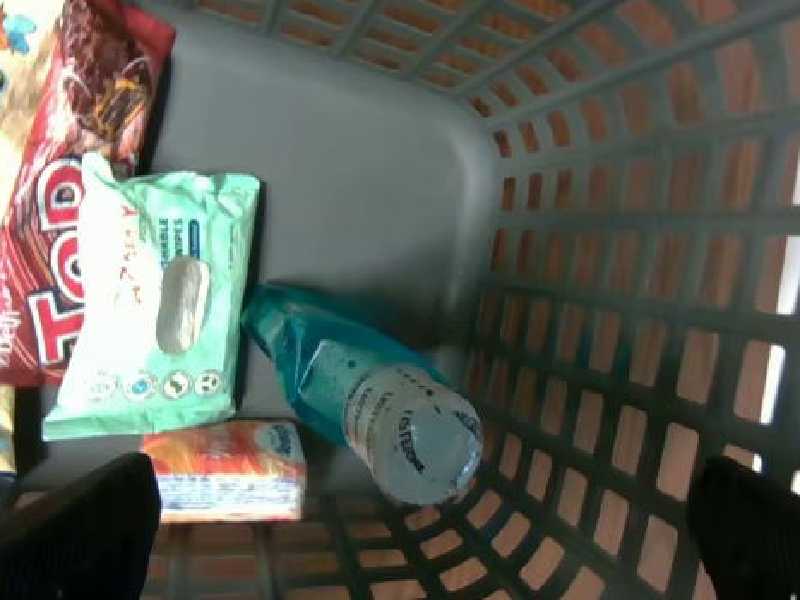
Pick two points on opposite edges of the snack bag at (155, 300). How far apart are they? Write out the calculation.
True size: about 12.3 cm
Edge pixels: (136, 433), (174, 174)
Size in the image = sqrt((174 - 136)^2 + (433 - 174)^2) = 262 px
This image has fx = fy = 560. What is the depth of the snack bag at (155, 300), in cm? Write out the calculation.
Distance from the camera = focal length * true size / size in the image = 560 * 12.3 / 262 = 26.3 cm
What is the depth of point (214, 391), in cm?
27.3
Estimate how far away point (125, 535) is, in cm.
9.1
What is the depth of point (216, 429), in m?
0.274
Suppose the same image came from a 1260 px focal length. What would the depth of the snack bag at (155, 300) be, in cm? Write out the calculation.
Distance from the camera = focal length * true size / size in the image = 1260 * 12.3 / 262 = 59.2 cm
